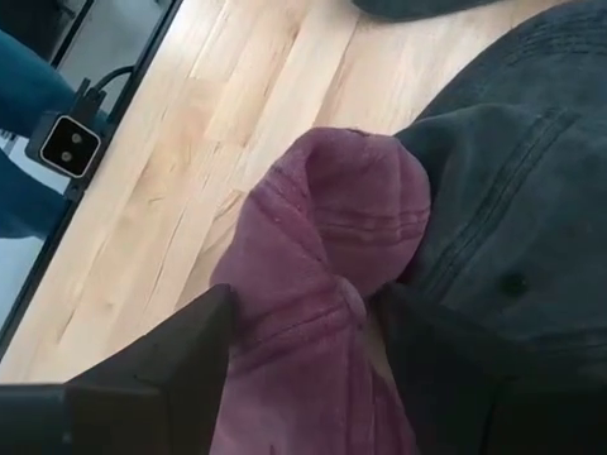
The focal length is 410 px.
Want the grey hat at (543,140) closer to the image centre? Push it from which side, right or left? right
Going by the picture, should the grey hat at (543,140) be shifted right or left to make it more off-centre? right
